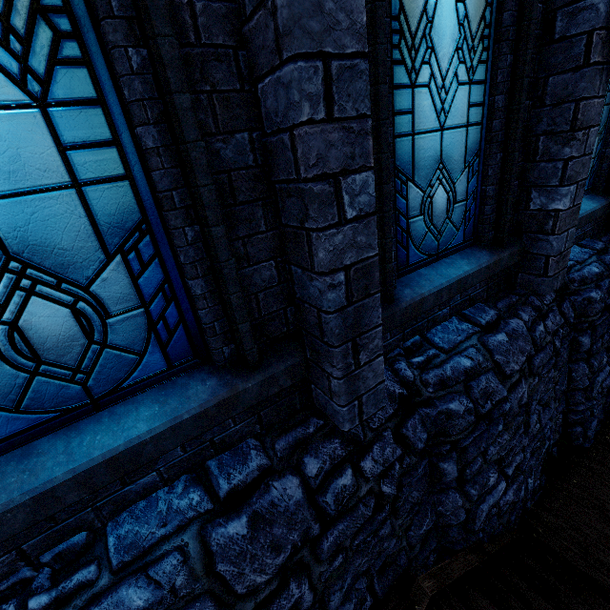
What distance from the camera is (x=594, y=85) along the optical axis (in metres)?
2.70

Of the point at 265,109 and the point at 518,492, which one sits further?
the point at 518,492

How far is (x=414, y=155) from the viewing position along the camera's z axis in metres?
2.46

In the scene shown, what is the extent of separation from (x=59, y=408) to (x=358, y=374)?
1733mm

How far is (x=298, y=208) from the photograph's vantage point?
1646 mm

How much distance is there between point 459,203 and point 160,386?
3.02m

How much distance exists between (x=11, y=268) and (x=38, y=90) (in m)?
0.76

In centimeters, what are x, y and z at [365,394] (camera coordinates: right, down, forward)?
(43, 64, 219)

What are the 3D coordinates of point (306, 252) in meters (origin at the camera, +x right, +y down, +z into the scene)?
(0.01, -0.30, 1.74)

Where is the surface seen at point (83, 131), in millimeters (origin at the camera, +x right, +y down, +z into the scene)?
(-985, -773, 1355)

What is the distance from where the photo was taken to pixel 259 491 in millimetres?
2027

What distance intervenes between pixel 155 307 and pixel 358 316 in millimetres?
1202

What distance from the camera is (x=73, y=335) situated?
156cm

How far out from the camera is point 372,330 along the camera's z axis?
6.64ft

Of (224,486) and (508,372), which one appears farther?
(508,372)

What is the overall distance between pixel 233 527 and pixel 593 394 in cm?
548

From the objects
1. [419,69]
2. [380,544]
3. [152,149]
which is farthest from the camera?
[380,544]

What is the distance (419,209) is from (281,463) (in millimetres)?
2352

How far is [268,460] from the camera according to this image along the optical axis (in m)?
2.18

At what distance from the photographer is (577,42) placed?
2.62 m

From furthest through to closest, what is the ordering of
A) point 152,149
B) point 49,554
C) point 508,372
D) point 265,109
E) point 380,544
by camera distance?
point 508,372 → point 380,544 → point 49,554 → point 265,109 → point 152,149

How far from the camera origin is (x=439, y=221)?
288 centimetres

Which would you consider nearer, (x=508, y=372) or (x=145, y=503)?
(x=145, y=503)
